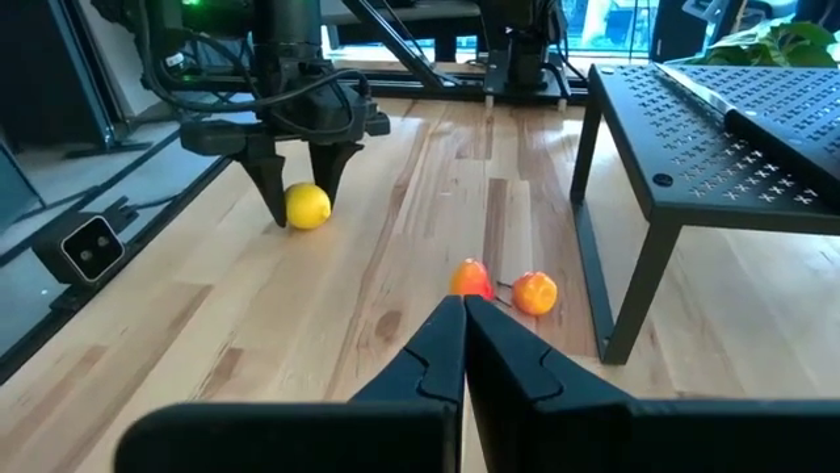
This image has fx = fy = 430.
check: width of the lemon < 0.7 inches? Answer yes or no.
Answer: no
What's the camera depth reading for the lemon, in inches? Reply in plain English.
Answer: From the look of it, the lemon is 15.4 inches from the camera.
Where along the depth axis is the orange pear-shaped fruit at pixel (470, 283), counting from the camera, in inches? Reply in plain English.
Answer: From the viewpoint of this photo, the orange pear-shaped fruit at pixel (470, 283) is 12.7 inches away.
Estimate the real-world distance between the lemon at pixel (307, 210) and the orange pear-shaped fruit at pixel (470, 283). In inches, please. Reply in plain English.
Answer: The Euclidean distance from the lemon at pixel (307, 210) to the orange pear-shaped fruit at pixel (470, 283) measures 6.7 inches.
